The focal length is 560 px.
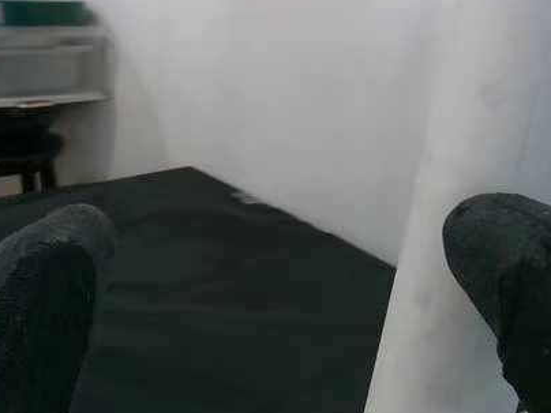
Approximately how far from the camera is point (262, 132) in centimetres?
87.1

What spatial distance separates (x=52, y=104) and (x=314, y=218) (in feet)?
1.707

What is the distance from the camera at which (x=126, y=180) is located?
0.937 meters

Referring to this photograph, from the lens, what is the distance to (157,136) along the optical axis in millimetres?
996

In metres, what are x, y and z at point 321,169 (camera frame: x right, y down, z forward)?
(0.069, -0.057, 0.835)

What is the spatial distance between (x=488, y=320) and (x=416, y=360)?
0.094ft

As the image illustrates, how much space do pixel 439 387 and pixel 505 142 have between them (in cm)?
4.9

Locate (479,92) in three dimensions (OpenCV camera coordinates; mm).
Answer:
(37, -21, 102)

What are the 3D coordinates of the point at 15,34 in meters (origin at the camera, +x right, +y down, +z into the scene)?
(-0.437, -0.289, 0.896)

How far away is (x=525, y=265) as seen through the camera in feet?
0.256

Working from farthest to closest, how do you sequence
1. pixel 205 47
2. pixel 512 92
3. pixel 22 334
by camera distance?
1. pixel 205 47
2. pixel 512 92
3. pixel 22 334

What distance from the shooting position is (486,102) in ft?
0.332

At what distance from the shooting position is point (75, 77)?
39.24 inches

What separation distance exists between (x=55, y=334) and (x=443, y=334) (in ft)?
0.234

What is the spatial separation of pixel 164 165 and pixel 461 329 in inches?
36.74

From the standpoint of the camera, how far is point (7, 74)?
924mm

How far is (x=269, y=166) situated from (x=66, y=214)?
31.33 inches

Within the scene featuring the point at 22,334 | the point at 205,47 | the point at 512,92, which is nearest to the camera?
the point at 22,334

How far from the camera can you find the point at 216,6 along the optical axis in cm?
85.1

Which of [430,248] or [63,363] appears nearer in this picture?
[63,363]

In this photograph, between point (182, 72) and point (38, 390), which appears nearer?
point (38, 390)

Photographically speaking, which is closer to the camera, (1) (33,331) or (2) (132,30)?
(1) (33,331)

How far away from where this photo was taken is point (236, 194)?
0.926 metres
